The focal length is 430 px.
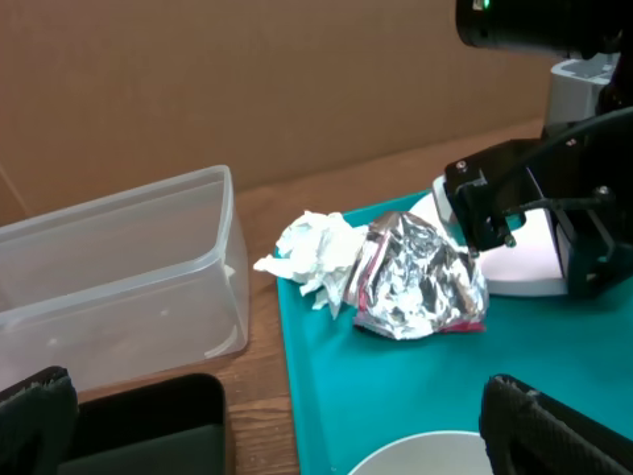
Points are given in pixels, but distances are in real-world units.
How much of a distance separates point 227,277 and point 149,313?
6.2 cm

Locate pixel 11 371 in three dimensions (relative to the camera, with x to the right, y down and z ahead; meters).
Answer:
(-0.237, 0.104, 0.311)

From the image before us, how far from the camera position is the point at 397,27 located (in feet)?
1.74

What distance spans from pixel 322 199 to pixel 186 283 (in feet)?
0.94

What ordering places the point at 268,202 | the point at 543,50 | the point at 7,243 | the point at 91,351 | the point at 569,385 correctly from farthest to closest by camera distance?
the point at 268,202 > the point at 7,243 > the point at 91,351 > the point at 569,385 > the point at 543,50

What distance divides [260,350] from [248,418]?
0.205 feet

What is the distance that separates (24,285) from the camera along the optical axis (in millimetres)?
448

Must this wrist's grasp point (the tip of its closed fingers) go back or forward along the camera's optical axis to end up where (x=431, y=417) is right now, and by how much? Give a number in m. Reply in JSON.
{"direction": "forward", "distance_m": 0.165}

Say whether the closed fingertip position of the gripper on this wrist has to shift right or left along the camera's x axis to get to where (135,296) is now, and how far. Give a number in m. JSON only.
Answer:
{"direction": "left", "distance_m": 0.114}

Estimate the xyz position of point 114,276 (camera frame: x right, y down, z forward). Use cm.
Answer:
(-22.5, 4.3, 45.7)

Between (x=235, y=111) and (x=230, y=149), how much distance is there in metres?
0.06

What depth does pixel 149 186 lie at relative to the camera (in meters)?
0.43

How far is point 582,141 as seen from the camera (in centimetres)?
22.9

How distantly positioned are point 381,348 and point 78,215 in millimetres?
328

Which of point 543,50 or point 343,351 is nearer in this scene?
point 543,50

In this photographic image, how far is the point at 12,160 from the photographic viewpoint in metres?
0.60

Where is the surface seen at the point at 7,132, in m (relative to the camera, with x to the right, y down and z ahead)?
(-0.449, -0.153, 0.582)

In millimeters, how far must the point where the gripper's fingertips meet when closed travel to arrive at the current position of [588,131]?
189

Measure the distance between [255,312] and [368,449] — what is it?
16.3 centimetres

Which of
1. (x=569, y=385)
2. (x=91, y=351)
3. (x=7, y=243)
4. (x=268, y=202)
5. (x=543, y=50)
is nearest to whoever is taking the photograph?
(x=543, y=50)

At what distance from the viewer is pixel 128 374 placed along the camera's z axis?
33.1 cm

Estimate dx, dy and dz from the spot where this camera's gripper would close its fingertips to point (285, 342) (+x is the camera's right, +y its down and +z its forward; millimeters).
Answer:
(-15, 44, 224)

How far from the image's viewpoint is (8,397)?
70 mm

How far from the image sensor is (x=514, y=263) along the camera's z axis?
343 mm

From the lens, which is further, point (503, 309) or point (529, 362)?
point (503, 309)

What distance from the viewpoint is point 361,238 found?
339 mm

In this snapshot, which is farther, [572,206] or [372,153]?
[372,153]
